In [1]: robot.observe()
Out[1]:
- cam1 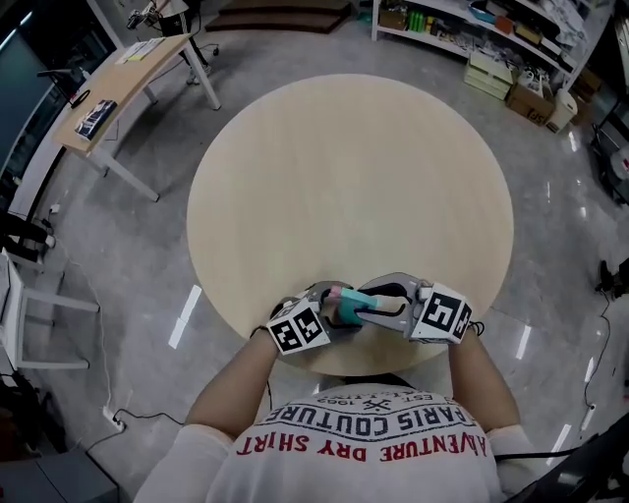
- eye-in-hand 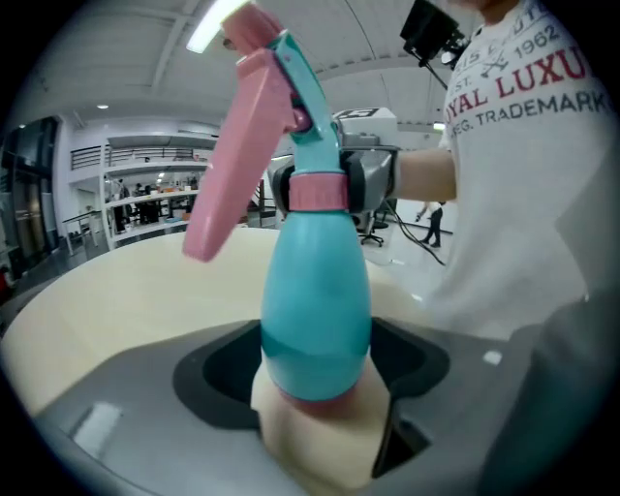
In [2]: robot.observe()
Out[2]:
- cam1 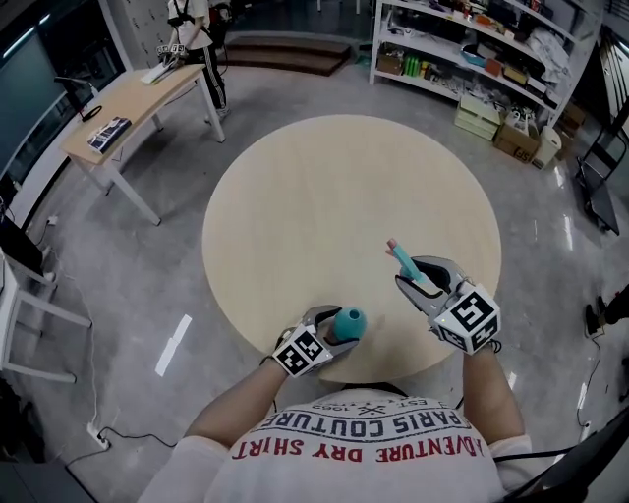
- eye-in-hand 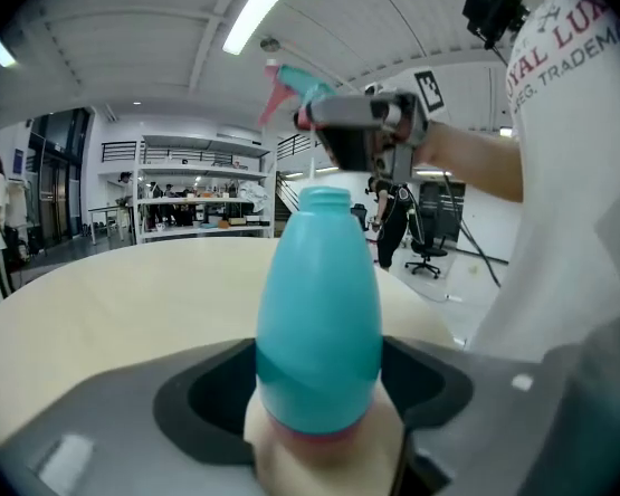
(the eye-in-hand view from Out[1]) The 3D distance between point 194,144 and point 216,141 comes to 0.41 m.
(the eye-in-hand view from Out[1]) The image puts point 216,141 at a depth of 1.82 m.
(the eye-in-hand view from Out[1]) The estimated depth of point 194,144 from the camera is 1.72 m.
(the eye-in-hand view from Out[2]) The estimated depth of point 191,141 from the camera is 1.88 m.
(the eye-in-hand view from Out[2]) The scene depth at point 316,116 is 0.15 m.
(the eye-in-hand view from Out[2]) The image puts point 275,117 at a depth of 2.86 m.
